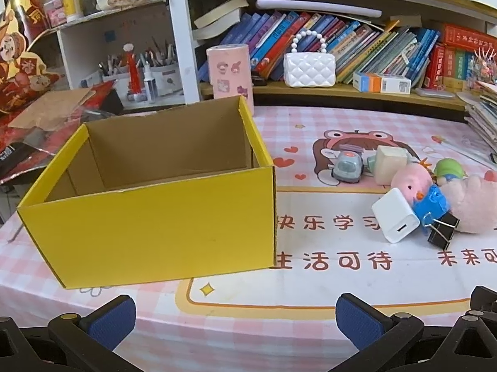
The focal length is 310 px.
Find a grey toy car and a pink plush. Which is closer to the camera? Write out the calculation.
Grey toy car: at (347, 167), depth ~ 41.1 cm
Pink plush: at (478, 202), depth ~ 28.6 cm
Compare the depths: 28.6 < 41.1
Answer: pink plush
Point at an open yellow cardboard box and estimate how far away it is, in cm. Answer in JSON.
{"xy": [161, 217], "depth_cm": 26.9}
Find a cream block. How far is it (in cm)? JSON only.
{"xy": [391, 162], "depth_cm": 39.3}
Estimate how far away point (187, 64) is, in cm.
67.9
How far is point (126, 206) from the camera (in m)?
0.260
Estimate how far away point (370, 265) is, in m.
0.307
